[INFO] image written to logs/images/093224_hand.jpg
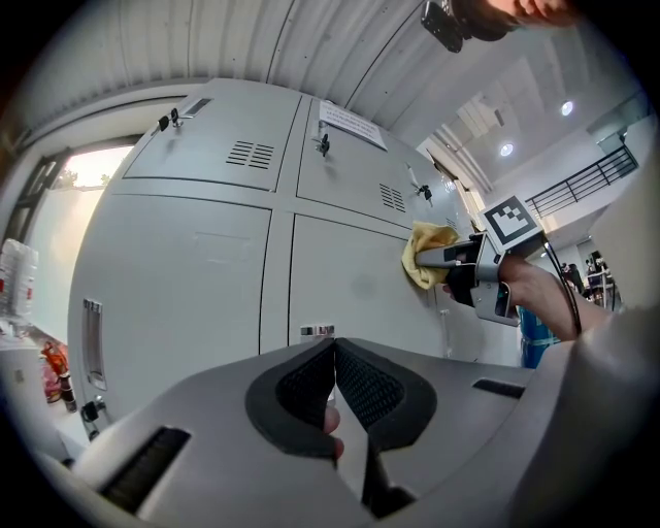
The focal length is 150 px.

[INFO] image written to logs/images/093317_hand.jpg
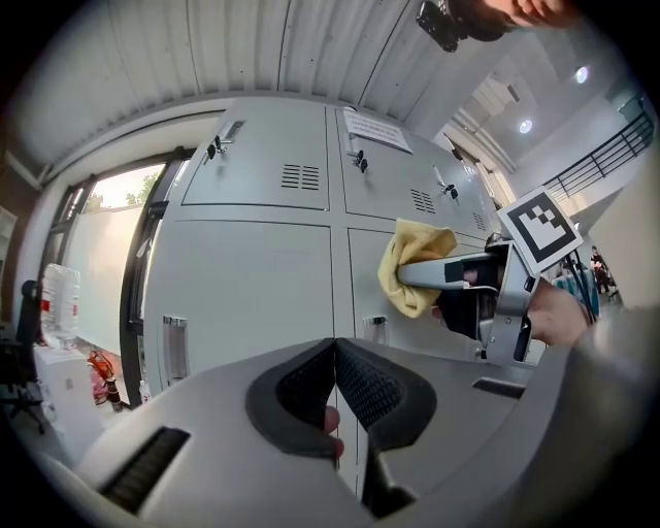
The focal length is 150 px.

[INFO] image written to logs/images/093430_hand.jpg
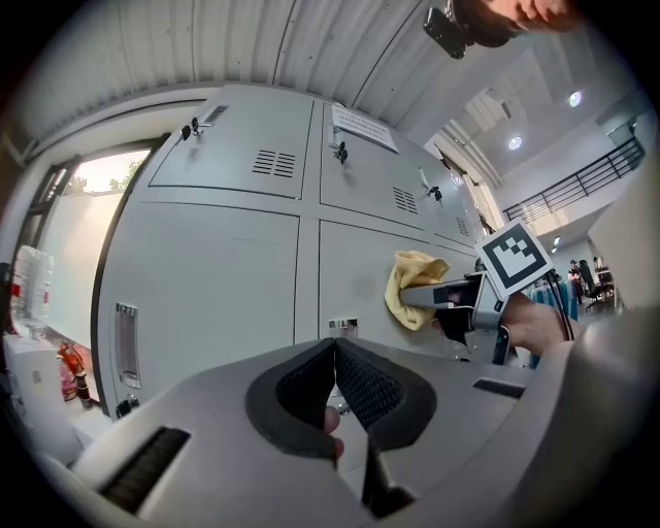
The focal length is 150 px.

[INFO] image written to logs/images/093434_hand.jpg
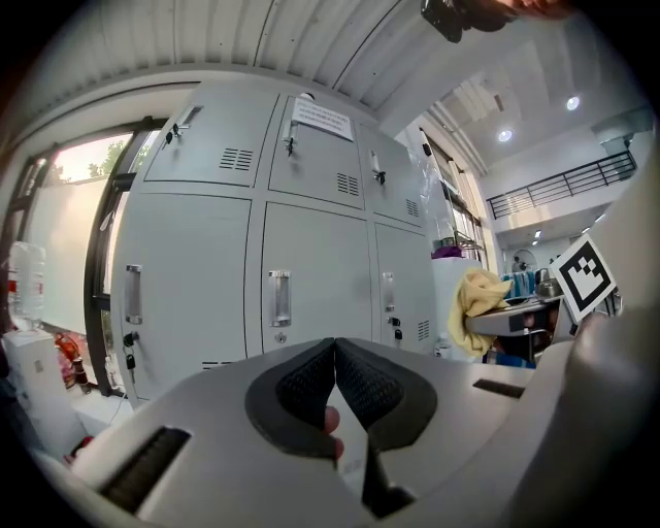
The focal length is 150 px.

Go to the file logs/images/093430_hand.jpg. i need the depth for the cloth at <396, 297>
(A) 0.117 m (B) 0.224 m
B
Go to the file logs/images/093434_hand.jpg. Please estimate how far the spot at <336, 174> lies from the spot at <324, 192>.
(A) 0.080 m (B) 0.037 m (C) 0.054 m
A
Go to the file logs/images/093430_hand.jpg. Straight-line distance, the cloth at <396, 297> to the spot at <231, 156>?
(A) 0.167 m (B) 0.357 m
B
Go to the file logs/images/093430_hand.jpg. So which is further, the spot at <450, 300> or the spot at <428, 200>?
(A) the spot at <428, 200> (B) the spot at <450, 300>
A
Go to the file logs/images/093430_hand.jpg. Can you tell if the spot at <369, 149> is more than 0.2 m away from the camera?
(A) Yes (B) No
A
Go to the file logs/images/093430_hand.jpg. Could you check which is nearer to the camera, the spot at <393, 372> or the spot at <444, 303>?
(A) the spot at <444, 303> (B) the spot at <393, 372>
B
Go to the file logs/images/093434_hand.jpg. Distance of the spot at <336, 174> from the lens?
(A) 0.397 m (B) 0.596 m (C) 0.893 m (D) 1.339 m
A
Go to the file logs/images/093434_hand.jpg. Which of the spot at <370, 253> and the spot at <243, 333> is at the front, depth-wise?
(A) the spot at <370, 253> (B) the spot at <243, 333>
B
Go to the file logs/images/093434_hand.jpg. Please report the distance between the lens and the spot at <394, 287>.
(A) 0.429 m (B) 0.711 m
A
